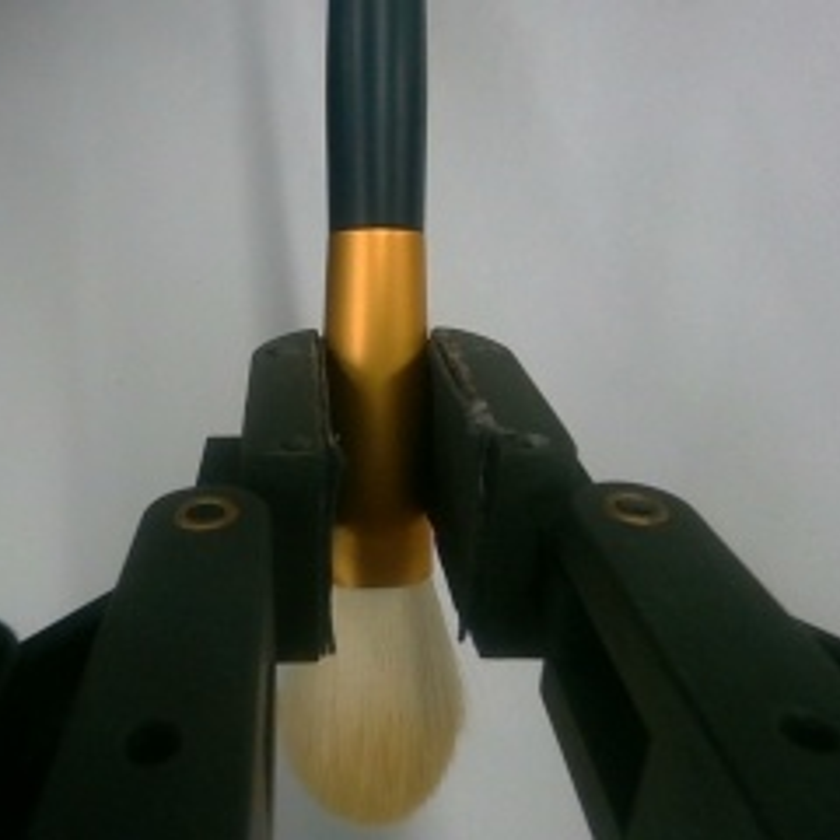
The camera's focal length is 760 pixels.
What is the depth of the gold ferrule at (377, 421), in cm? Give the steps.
Physical size ≈ 4.2 cm
Opposite edges: (375, 229), (380, 586)
Size in the image = sqrt((380 - 375)^2 + (586 - 229)^2) = 357 px
Depth = focal length * physical size / size in the image = 760 * 4.2 / 357 = 8.9 cm
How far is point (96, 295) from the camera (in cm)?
23.8
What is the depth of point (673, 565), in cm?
6.4
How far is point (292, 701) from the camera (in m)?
0.09
